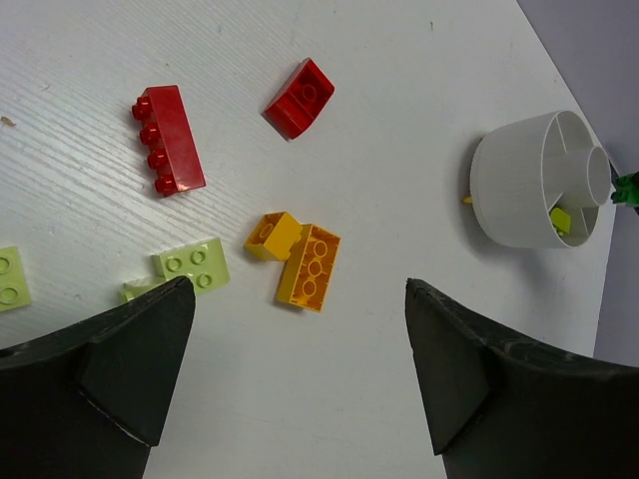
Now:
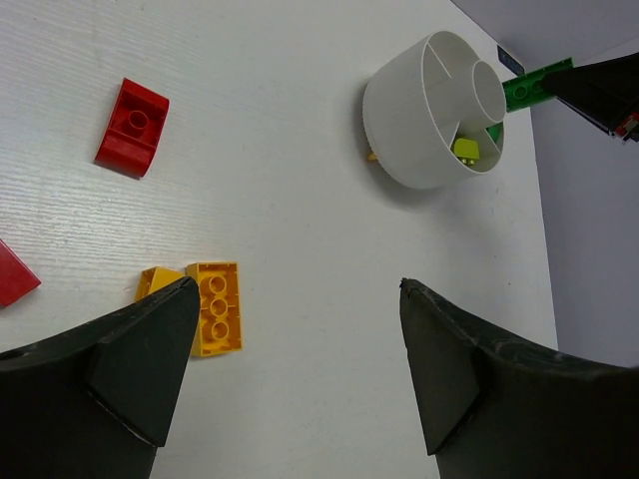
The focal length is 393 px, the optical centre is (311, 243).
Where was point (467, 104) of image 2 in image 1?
[576, 179]
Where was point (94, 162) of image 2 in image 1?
[262, 114]
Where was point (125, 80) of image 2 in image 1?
[309, 59]
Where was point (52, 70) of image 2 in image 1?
[258, 34]
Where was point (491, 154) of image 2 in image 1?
[579, 235]
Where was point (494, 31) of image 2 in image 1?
[603, 135]
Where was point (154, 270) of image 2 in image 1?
[281, 215]
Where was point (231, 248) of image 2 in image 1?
[336, 226]
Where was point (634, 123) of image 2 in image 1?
out of view
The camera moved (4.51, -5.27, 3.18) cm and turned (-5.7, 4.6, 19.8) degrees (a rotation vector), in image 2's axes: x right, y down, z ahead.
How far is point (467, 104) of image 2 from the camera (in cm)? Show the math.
Same point in image 1: (576, 179)
Lens distortion: small
With the camera's turn undone = (576, 179) rotated by (5.7, -4.6, -19.8) degrees = (498, 62)
Shift in y = 62 - 104 = -42 px
Pixels from centre = 62 - 243 = -181 px
Depth = (focal length × move down - pixels from centre × move ahead) / shift = (393 × (-5.27) - (-181) × 3.18) / (-42) = (-2071.11 - (-575.58)) / (-42) = -1495.53 / (-42) = 35.6 cm
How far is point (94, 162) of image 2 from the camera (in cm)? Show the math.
Same point in image 1: (262, 114)
Lens distortion: small
With the camera's turn undone = (262, 114) rotated by (5.7, -4.6, -19.8) degrees = (177, 99)
Shift in x = 177 - 94 = 83 px
Pixels from centre = 177 - 311 = -134 px
Depth = (focal length × move right - pixels from centre × move ahead) / shift = (393 × 4.51 - (-134) × 3.18) / 83 = (1772.43 - (-426.12)) / 83 = 2198.55 / 83 = 26.5 cm
